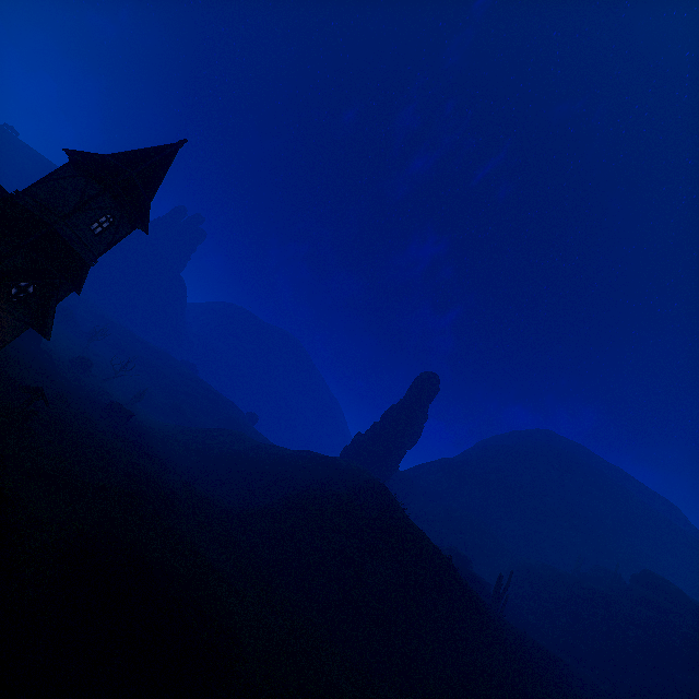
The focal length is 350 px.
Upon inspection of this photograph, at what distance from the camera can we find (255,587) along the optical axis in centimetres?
2397

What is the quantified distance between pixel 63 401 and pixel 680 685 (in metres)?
66.4

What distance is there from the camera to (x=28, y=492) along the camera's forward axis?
15.2m

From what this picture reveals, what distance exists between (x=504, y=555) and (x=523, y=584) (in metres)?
11.9

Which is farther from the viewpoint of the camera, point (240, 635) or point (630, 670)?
point (630, 670)

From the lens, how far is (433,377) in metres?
78.6

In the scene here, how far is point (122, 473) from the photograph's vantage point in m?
26.7

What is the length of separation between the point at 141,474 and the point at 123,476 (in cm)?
389

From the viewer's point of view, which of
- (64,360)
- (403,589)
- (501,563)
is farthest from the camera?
(501,563)

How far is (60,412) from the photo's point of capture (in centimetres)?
2984

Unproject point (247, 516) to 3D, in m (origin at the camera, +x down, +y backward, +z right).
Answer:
(16.74, -35.12, -10.26)

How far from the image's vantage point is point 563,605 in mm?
47219

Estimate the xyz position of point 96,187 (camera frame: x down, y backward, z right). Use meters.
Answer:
(-9.08, -19.56, -14.15)

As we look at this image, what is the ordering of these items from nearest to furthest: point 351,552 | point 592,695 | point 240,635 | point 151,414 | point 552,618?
1. point 240,635
2. point 351,552
3. point 592,695
4. point 552,618
5. point 151,414

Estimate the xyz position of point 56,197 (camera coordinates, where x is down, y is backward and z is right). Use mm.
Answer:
(-8317, -19078, -16008)

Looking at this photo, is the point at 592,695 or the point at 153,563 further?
the point at 592,695

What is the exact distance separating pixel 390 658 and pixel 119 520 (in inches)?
785

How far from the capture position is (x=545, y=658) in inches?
1325

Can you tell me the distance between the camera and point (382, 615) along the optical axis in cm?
2625

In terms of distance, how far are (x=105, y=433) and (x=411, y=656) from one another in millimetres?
33093

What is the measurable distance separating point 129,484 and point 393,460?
51.5m

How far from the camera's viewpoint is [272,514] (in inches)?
1407
